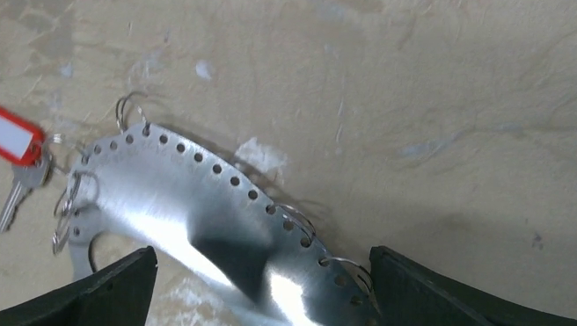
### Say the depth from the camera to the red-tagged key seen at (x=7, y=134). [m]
0.191 m

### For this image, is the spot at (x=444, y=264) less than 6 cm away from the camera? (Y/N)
N

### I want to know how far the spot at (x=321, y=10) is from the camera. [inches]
6.5 in

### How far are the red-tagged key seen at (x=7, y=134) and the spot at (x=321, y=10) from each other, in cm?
17.0 cm

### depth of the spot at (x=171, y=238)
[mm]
171 mm

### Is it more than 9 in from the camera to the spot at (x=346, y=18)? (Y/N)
N

